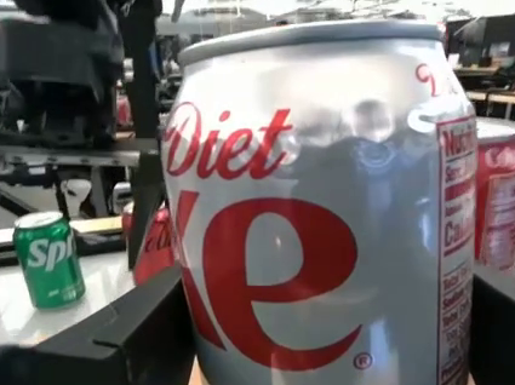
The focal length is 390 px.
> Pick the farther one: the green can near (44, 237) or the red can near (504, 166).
The green can
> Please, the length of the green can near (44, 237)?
4.9 inches
